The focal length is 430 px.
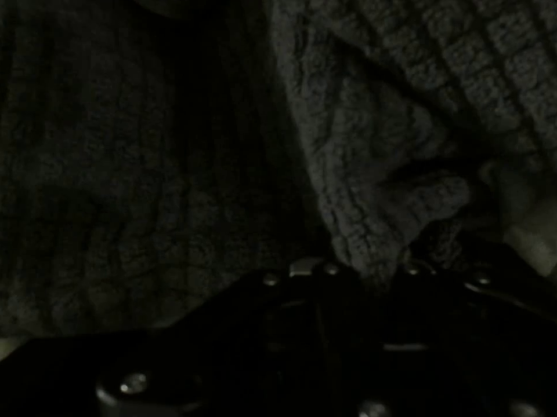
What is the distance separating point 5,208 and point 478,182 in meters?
0.17

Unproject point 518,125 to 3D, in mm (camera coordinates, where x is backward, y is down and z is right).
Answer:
(-131, -25, 73)

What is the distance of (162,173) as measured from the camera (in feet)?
0.56

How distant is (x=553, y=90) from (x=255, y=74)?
10.8 cm

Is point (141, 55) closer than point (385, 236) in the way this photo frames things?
No

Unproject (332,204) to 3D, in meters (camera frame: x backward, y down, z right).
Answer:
(-0.135, -0.001, 0.017)

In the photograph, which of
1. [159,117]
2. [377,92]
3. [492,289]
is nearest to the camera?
[492,289]

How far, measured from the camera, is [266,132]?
6.88 inches

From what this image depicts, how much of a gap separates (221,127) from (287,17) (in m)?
0.06

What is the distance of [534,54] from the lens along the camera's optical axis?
0.12 metres

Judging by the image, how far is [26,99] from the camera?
159 millimetres

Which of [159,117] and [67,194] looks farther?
[159,117]

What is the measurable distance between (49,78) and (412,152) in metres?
0.14

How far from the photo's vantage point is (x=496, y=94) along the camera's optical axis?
127 millimetres

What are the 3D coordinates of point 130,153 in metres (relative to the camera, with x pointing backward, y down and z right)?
(-0.171, -0.022, -0.060)

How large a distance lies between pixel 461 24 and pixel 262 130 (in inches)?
3.24

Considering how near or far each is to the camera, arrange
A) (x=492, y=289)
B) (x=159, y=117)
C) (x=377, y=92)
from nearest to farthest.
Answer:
(x=492, y=289)
(x=377, y=92)
(x=159, y=117)

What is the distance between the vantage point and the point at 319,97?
0.463ft

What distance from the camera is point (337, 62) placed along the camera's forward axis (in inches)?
5.51

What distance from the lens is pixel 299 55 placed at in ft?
0.47

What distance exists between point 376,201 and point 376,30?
0.168 feet

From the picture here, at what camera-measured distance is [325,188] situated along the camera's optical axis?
13.7 cm

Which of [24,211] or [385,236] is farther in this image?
[24,211]
